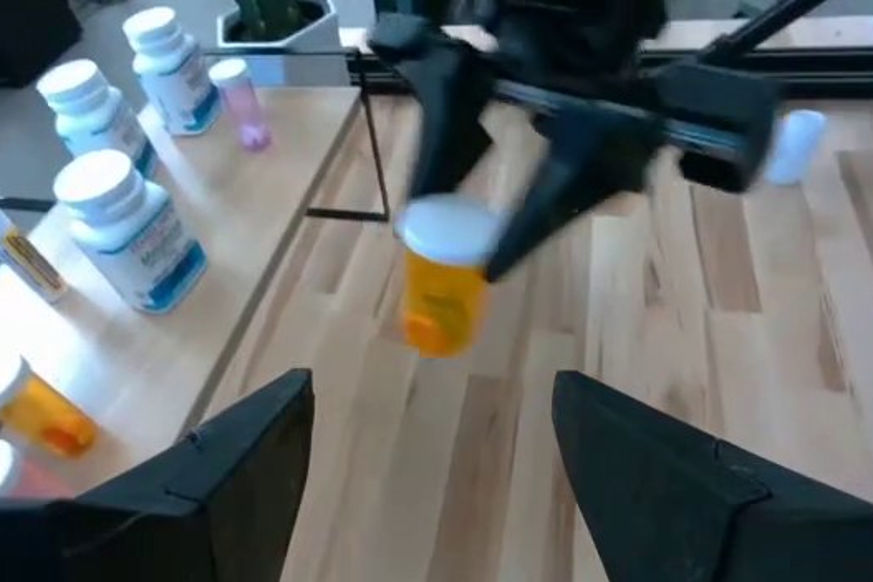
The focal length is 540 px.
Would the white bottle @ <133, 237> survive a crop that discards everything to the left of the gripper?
No
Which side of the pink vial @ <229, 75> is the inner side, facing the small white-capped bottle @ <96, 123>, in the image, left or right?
Left
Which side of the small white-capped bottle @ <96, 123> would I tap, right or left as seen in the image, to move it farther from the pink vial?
Right
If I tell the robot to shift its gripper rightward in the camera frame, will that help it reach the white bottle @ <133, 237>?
No
